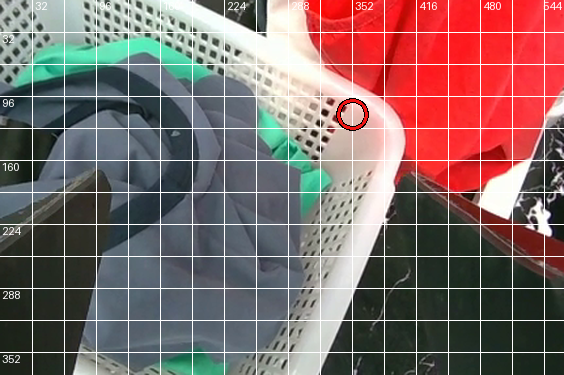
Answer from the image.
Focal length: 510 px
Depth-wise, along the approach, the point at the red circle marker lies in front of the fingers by 177 mm.
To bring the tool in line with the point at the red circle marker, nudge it right.
